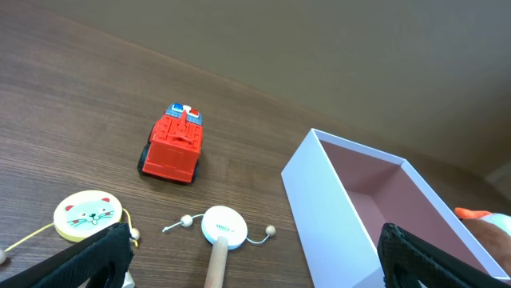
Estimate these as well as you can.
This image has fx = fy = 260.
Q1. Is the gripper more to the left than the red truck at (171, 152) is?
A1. no

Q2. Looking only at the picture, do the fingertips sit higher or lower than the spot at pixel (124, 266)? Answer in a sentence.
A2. In the picture, the fingertips appear higher than the spot at pixel (124, 266).

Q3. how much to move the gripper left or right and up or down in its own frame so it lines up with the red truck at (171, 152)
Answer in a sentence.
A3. It's 0.081 m left and 0.045 m down in the gripper's frame.

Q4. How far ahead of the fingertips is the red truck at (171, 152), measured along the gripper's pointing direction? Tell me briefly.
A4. The red truck at (171, 152) is 0.150 m ahead.

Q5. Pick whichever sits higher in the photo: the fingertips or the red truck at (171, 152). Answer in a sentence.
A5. The red truck at (171, 152) is higher in the photo.

